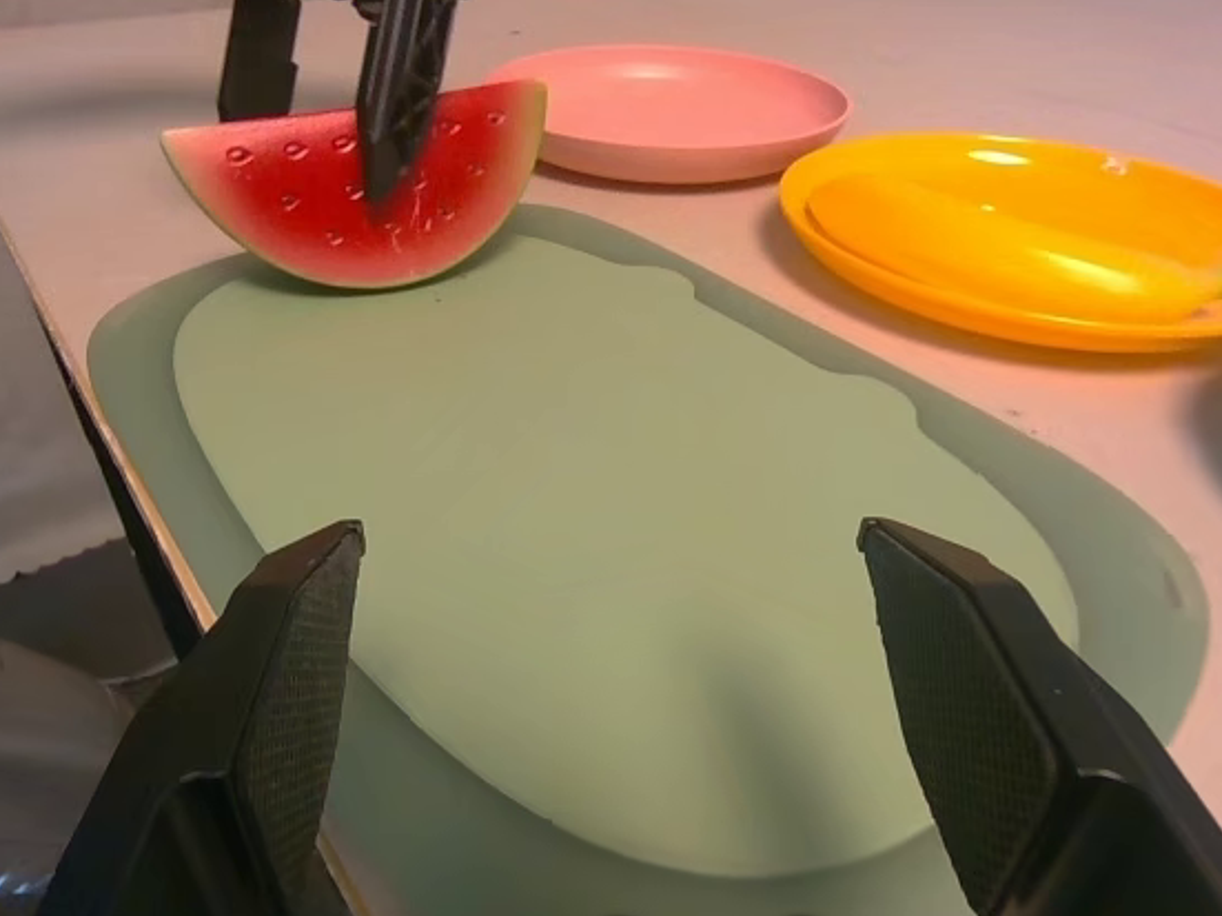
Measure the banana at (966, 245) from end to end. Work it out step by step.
Physical size ≈ 13.6 cm
Edges: (807, 203), (1199, 307)
Size in pixels = √((1199 − 807)² + (307 − 203)²) = 406 px
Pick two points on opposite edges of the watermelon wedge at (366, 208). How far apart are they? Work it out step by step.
Physical size ≈ 5.8 cm
Edges: (352, 110), (378, 286)
Size in pixels = √((378 − 352)² + (286 − 110)²) = 178 px
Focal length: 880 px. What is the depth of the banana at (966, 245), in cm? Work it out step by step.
Distance from the camera = focal length × physical size / size in pixels = 880 × 13.6 / 406 = 29.5 cm
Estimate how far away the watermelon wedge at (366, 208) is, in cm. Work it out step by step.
Distance from the camera = focal length × physical size / size in pixels = 880 × 5.8 / 178 = 28.7 cm
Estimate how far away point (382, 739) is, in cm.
17.6
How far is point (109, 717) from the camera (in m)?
0.497
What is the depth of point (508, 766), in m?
0.171
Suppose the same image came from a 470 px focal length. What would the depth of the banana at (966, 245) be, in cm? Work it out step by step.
Distance from the camera = focal length × physical size / size in pixels = 470 × 13.6 / 406 = 15.7 cm
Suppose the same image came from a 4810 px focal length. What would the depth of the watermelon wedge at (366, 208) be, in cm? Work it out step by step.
Distance from the camera = focal length × physical size / size in pixels = 4810 × 5.8 / 178 = 156.7 cm
